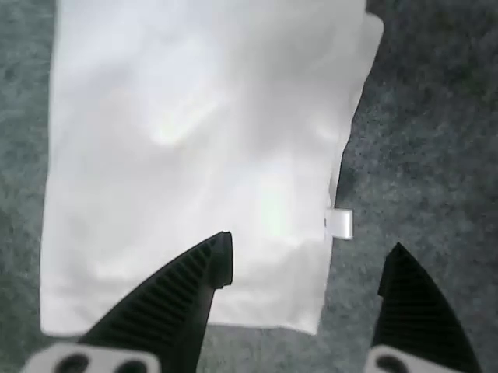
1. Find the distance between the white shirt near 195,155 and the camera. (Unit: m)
Roughly 0.184 m from the viewpoint.
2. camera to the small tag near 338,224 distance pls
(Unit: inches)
Estimated at 7.3 in.
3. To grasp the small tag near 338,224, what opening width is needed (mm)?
It's about 14 mm across.
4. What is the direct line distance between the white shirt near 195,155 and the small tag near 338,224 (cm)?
Approximately 8.4 cm.
